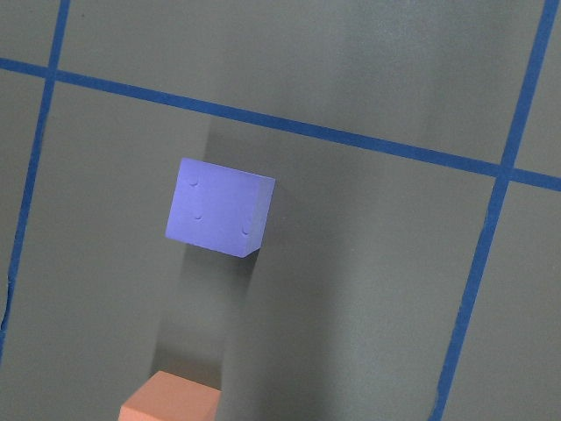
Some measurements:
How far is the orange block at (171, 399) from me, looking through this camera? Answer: 33.1 centimetres
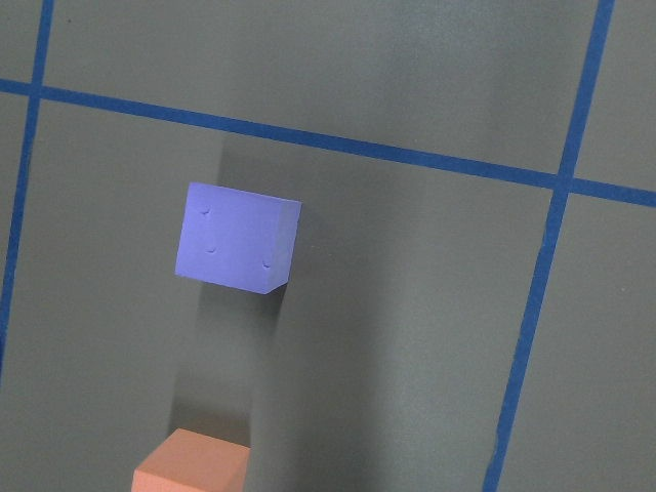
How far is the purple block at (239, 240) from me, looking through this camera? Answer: 29.5 centimetres
